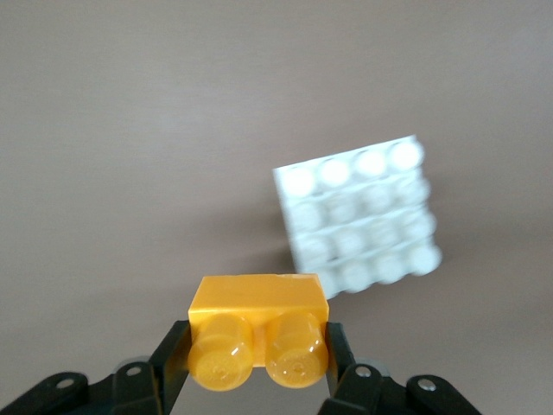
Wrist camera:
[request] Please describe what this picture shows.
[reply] The picture shows a black gripper holding a yellow block with two visible studs, with a pale, studded brick lying beyond it on a plain greyish surface.
[request] Kindly provide the distance between the yellow block located at (259, 334) and the point at (225, 366). Answer in meters.
[reply] 0.022 meters.
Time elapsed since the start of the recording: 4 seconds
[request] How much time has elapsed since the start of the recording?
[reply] The elapsed time is 4 seconds.
[request] Compute the depth of the yellow block located at (259, 334) in camera coordinates. Answer in meters.
[reply] 0.147 meters.
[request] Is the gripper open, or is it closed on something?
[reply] The gripper is closed on a yellow block.
[request] What's the z-distance of the point at (287, 133) from the camera? Answer in meters.
[reply] 0.300 meters.
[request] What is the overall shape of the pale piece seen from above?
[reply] The pale piece is approximately square.
